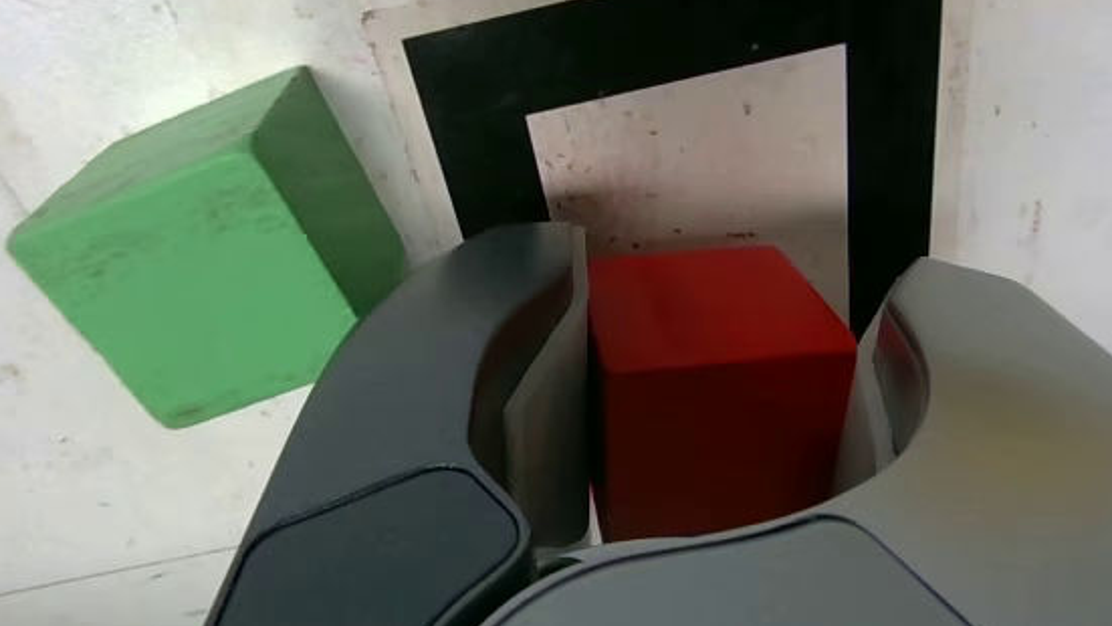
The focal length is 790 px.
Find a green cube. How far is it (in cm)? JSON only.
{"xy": [202, 261], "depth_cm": 11.6}
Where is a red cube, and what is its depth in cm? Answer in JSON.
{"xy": [713, 376], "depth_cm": 11.3}
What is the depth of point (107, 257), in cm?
11.4
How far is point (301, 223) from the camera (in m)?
0.116
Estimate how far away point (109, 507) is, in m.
0.192
